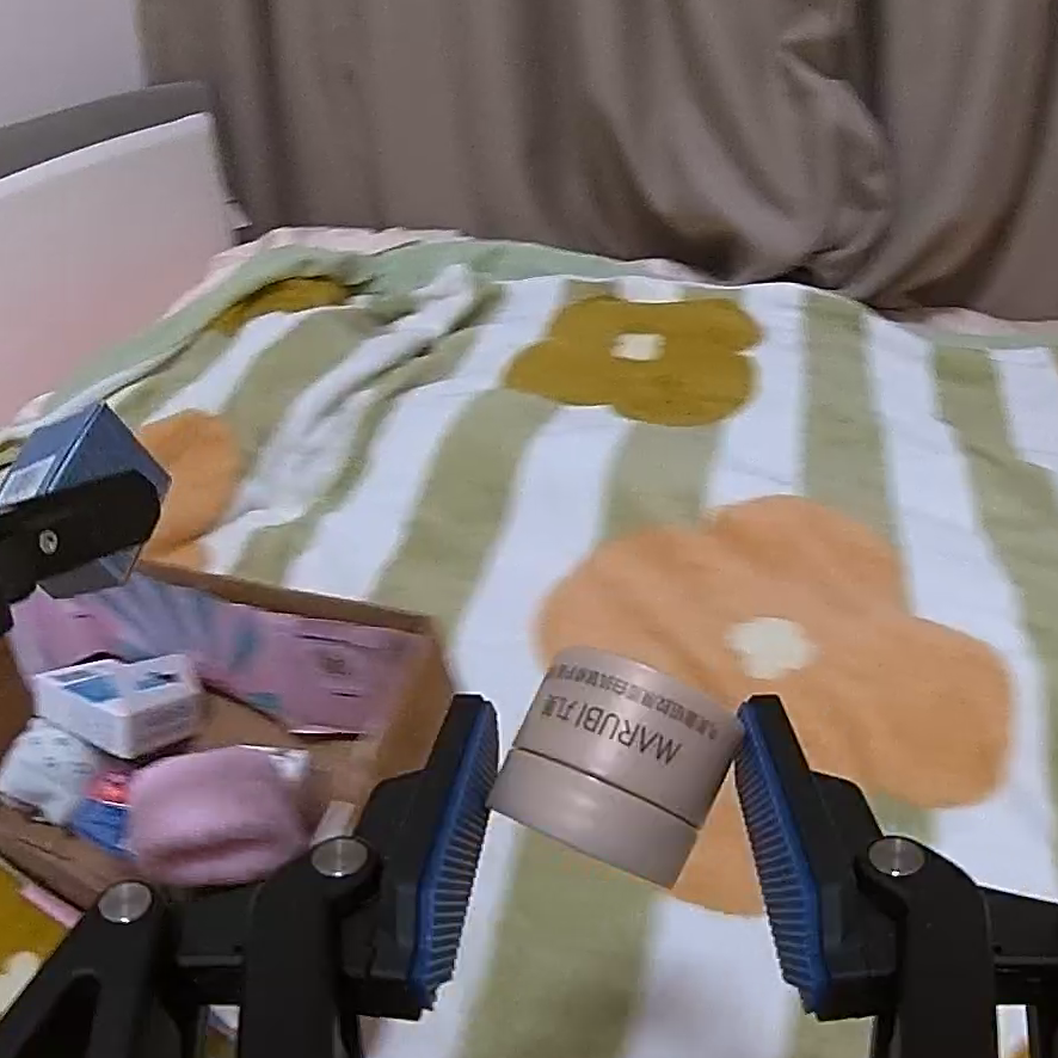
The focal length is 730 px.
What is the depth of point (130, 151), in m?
0.74
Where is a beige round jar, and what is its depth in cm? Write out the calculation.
Location: (616, 763)
Endpoints: (526, 717), (711, 806)
Apparent size = √((711 - 526)² + (806 - 717)²) = 205 px
Actual size ≈ 3.1 cm
Depth = focal length · actual size / apparent size = 730 · 3.1 / 205 = 11.0 cm
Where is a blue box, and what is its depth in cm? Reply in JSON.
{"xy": [79, 447], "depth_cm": 15.4}
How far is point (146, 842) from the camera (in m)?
0.25
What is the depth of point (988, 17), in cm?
59.0
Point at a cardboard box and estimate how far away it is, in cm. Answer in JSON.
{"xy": [395, 721], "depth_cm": 25.5}
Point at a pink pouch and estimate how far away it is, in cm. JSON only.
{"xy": [216, 811], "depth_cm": 25.8}
